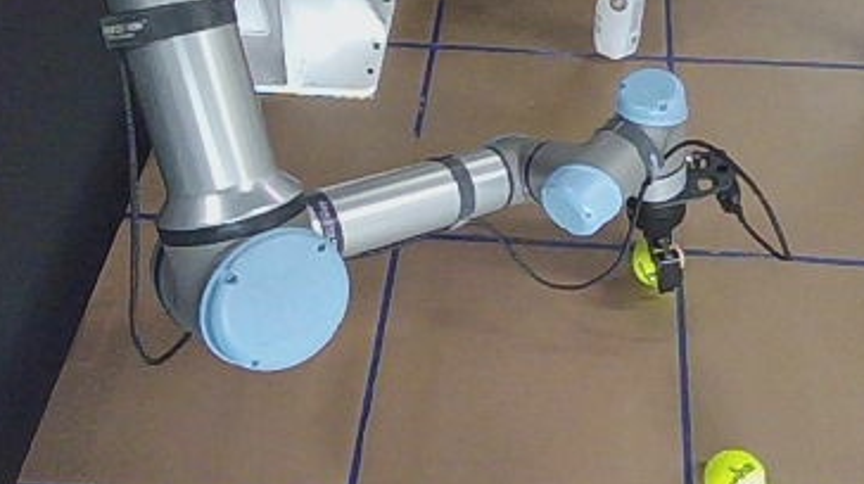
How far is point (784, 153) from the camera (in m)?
1.347
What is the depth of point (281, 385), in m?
1.115
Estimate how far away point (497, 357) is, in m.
1.135
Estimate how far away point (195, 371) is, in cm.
112.6
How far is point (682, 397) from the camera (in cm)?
110.4
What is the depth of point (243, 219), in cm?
64.8
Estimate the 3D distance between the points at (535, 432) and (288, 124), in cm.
64.5
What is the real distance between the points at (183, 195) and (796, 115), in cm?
103.0
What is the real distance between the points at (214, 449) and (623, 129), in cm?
61.8
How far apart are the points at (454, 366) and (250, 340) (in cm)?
49.1
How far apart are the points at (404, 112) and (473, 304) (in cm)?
38.1
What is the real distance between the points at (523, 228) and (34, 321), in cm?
70.3
